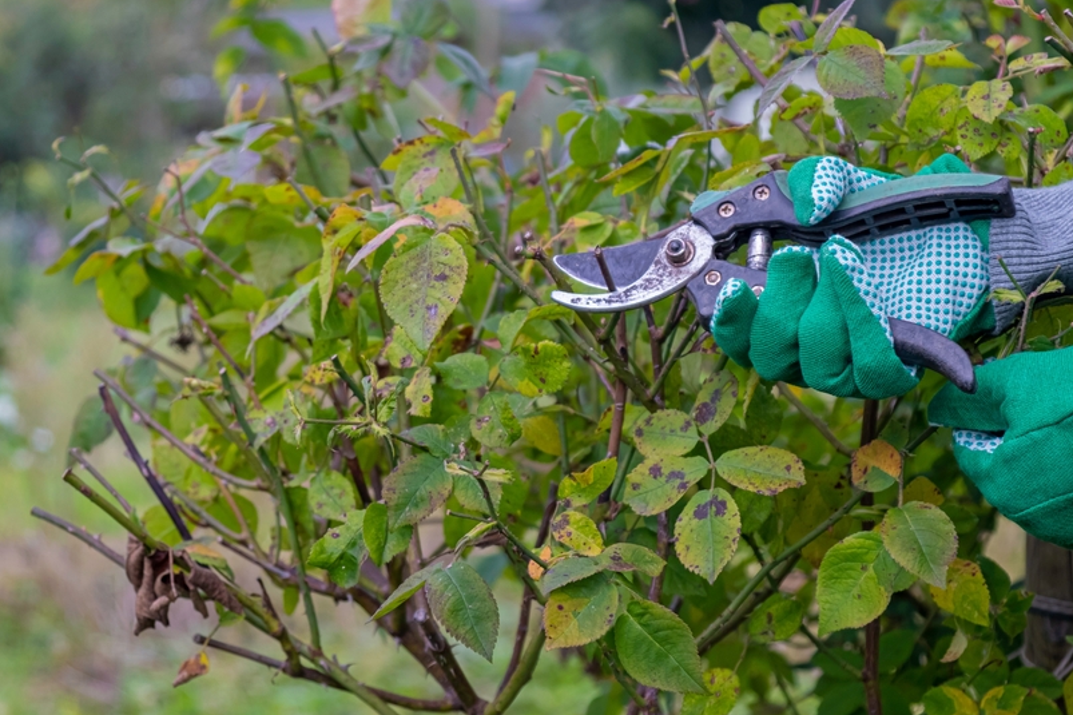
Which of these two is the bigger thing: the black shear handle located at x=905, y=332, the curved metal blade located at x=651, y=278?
the black shear handle
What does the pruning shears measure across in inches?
2 inches
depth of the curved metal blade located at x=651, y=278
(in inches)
28 inches
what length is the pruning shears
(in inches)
8 inches
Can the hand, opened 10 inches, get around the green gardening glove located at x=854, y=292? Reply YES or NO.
YES
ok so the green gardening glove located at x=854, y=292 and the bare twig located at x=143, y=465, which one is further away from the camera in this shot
the bare twig
